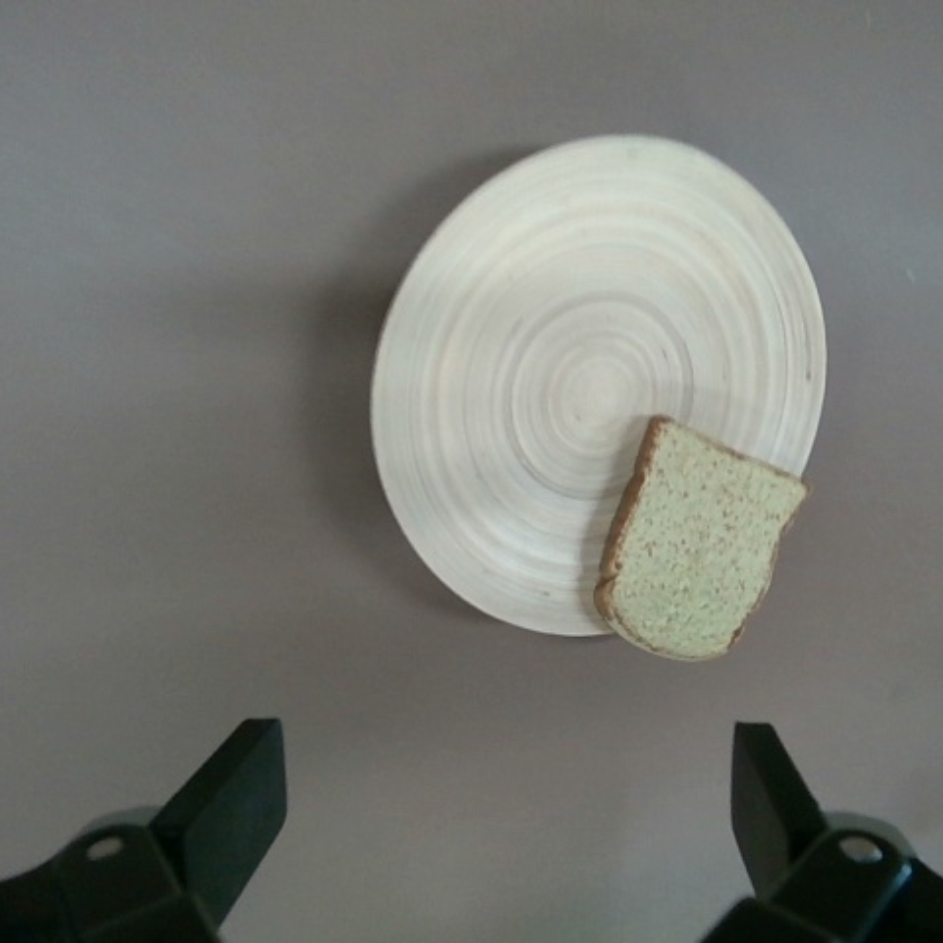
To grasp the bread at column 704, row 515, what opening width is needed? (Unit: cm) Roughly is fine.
approx. 11 cm
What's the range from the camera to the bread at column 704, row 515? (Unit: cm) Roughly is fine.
approx. 50 cm
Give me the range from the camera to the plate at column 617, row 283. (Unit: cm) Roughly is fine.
approx. 46 cm
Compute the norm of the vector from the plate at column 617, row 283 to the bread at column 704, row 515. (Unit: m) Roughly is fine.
approx. 0.16 m
